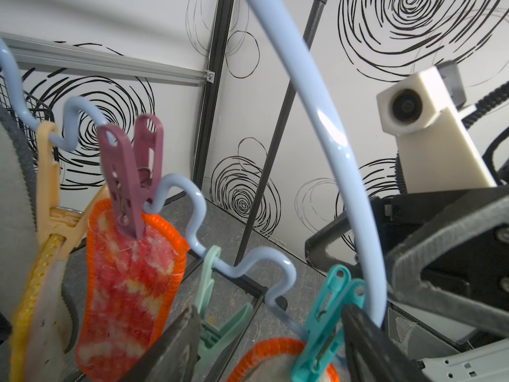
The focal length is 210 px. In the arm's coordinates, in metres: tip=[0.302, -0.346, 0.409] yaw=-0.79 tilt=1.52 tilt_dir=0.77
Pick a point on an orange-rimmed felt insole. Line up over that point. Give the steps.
Orange-rimmed felt insole: at (136, 269)
Spot straight below the gripper: (271, 314)
Offset right in the image ≈ -0.071 m
Offset up in the image ≈ 0.025 m
Image right, in the arm's axes = (cos(yaw), sin(yaw)) = (cos(-0.79), sin(-0.79)) = (0.704, -0.710)
Image up, in the arm's axes = (-sin(yaw), cos(yaw)) = (0.710, 0.704)
Move = offset right × image right + offset up × image up = -0.071 × (0.704, -0.710) + 0.025 × (0.710, 0.704) = (-0.032, 0.068) m
New position = tip + move = (0.302, -0.346) + (-0.032, 0.068) = (0.270, -0.278) m
Distance to move = √((-0.032)² + 0.068²) = 0.075 m
Lined up before moving (within 0.02 m)? 0.075 ≥ 0.02, so no
